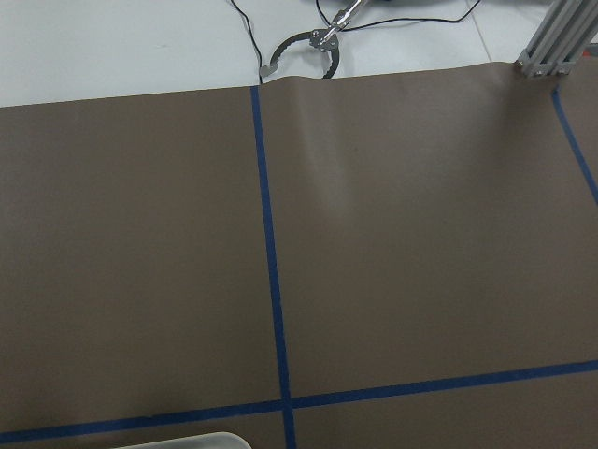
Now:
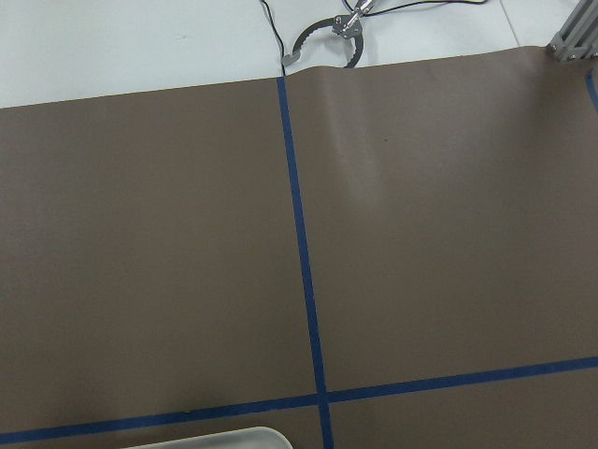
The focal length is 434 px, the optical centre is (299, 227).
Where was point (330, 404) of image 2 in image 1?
[294, 410]
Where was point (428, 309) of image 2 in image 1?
[394, 315]
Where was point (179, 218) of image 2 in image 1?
[149, 222]
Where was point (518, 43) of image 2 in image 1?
[489, 59]
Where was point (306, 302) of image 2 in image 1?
[273, 307]
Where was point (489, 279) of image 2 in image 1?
[454, 286]
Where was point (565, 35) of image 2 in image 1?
[531, 51]
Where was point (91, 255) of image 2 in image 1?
[57, 258]
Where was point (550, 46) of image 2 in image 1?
[518, 62]
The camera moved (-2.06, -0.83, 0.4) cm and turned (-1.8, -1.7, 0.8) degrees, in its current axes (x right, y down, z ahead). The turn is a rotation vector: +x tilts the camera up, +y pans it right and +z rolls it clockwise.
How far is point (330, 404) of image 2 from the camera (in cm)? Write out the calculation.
Same point in image 1: (294, 410)
Lens distortion: small
With the camera's turn undone = (294, 410) rotated by (1.8, 1.7, -0.8) degrees = (309, 394)
Shift in x = 309 - 330 = -21 px
Pixels from centre = 309 - 299 = 10 px
Depth = (focal length × move right - pixels from centre × move ahead) / shift = (434 × (-2.06) - 10 × 0.4) / (-21) = (-894.04 - 4) / (-21) = -898.04 / (-21) = 42.8 cm
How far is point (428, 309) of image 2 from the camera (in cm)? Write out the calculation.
Same point in image 1: (394, 315)
Lens distortion: small
With the camera's turn undone = (394, 315) rotated by (1.8, 1.7, -0.8) degrees = (408, 300)
Shift in x = 408 - 428 = -20 px
Pixels from centre = 408 - 299 = 109 px
Depth = (focal length × move right - pixels from centre × move ahead) / shift = (434 × (-2.06) - 109 × 0.4) / (-20) = (-894.04 - 43.6) / (-20) = -937.64 / (-20) = 46.9 cm
